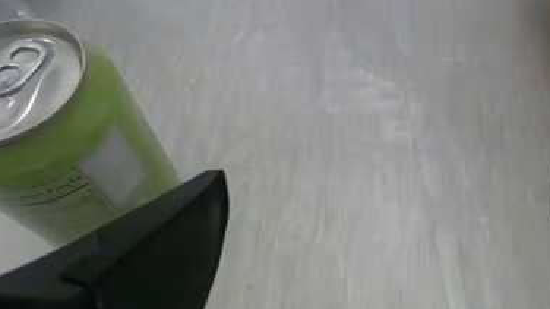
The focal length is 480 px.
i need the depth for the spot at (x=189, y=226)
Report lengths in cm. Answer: Looks like 9.0 cm.
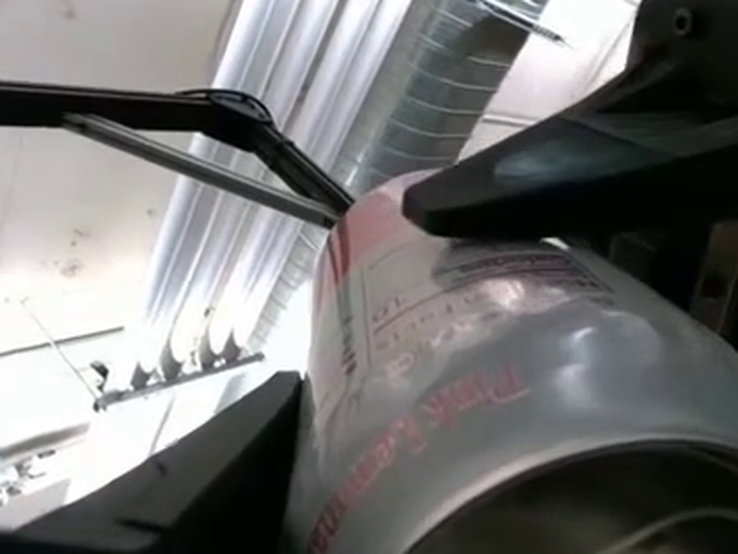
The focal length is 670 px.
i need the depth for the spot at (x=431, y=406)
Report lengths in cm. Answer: Looks like 7.1 cm.
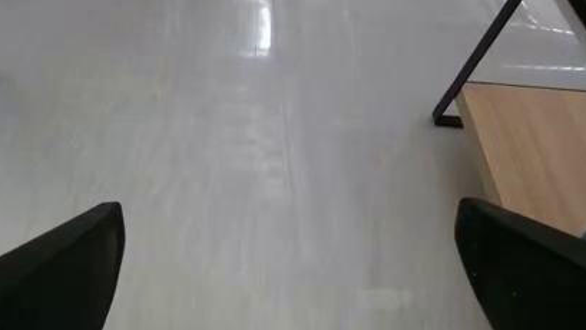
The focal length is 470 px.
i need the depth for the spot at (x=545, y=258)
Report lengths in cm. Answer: Looks like 8.5 cm.
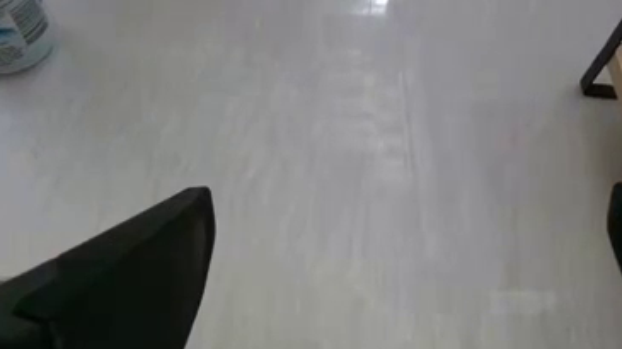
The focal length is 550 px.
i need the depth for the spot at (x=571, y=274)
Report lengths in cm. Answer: Looks like 29.9 cm.
